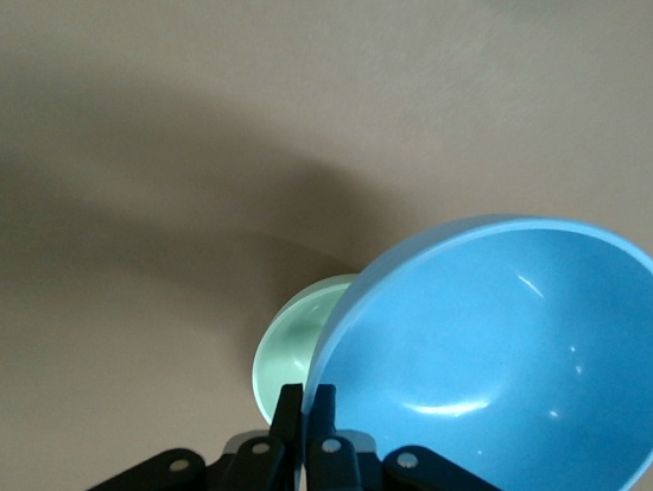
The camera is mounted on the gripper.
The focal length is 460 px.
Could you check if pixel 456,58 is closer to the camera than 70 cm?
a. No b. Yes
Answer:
b. Yes
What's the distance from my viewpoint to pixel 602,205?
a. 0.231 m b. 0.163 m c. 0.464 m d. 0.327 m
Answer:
d. 0.327 m
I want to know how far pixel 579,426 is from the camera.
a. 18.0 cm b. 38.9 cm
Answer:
a. 18.0 cm
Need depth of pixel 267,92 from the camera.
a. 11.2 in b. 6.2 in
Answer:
a. 11.2 in
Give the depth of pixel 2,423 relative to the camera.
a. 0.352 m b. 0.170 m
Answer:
a. 0.352 m
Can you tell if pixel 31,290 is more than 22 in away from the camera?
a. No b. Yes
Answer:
a. No
